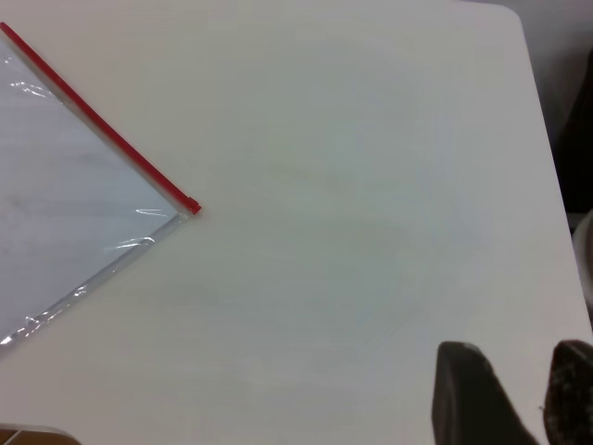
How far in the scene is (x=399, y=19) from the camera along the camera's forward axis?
72.3cm

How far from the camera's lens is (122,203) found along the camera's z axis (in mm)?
553

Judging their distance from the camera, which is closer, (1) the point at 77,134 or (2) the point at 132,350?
(2) the point at 132,350

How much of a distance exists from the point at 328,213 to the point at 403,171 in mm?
98

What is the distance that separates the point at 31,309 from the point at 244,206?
21.0 cm

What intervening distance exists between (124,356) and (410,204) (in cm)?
30.7

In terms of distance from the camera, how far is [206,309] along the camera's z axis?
49.9cm

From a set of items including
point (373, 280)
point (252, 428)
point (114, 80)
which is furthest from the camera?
point (114, 80)

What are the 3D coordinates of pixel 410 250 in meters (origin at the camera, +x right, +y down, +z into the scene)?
(0.115, 0.023, 0.543)

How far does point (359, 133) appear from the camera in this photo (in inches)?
24.35

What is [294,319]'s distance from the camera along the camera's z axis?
499mm

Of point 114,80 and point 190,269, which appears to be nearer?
point 190,269

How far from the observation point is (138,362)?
471mm

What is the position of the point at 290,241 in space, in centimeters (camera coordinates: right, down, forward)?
(-0.1, 1.4, 54.1)

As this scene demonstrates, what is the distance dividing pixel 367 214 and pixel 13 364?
342 mm

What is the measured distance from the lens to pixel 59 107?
2.007 ft

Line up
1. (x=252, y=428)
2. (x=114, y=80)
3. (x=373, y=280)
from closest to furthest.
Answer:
1. (x=252, y=428)
2. (x=373, y=280)
3. (x=114, y=80)

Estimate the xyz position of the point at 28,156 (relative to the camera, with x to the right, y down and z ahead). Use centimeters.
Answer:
(-26.6, -7.2, 57.6)

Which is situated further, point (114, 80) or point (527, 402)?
point (114, 80)

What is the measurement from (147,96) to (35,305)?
0.260 metres

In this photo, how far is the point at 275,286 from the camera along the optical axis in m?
0.515

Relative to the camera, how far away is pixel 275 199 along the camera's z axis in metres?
0.565

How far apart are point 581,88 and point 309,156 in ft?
1.883
